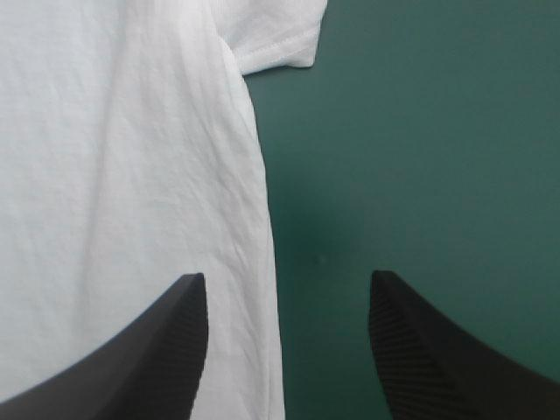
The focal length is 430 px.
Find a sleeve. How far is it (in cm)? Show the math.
Position in the image: (269, 34)
Endpoints: (222, 37), (318, 37)
Apparent size = 318 - 222 = 96 px
Real size ≈ 5.0 cm
Depth = focal length · real size / apparent size = 430 · 5.0 / 96 = 22.4 cm
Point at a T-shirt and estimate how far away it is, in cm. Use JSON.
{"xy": [133, 188], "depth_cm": 22.6}
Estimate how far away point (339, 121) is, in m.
0.23
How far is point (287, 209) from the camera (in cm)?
23.2
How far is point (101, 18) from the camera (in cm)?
22.2
